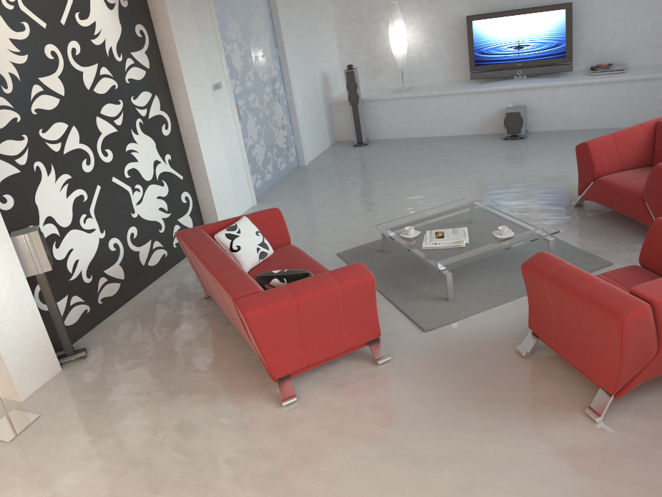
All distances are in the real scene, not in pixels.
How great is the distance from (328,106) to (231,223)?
481cm

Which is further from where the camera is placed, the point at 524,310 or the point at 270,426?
the point at 524,310

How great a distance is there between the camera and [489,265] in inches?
211

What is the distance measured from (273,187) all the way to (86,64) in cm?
337

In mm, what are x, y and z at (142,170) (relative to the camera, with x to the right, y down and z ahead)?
(-1781, -741, 5966)

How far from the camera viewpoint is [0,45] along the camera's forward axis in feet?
15.0

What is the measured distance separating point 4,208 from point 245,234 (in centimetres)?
180

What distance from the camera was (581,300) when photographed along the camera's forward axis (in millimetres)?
3452

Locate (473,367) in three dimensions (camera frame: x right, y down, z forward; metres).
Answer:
(0.92, 0.77, 4.13)

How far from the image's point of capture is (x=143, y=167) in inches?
235

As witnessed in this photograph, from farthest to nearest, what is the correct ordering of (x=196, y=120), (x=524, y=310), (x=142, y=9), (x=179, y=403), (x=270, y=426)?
1. (x=196, y=120)
2. (x=142, y=9)
3. (x=524, y=310)
4. (x=179, y=403)
5. (x=270, y=426)

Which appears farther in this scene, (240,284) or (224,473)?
(240,284)

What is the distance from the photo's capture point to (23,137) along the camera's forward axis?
4.76 m

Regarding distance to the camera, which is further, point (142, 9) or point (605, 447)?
point (142, 9)

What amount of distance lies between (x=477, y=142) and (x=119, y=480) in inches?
259

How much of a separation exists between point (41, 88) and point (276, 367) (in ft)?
9.46

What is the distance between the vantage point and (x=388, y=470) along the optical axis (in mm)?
3427

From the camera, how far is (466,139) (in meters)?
8.91

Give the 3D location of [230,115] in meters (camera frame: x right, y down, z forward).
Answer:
(-1.15, -1.53, 7.28)

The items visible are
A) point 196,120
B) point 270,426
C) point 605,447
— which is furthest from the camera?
point 196,120

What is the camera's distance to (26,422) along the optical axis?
4333 millimetres

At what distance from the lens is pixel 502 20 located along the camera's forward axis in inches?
339

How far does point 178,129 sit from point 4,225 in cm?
239
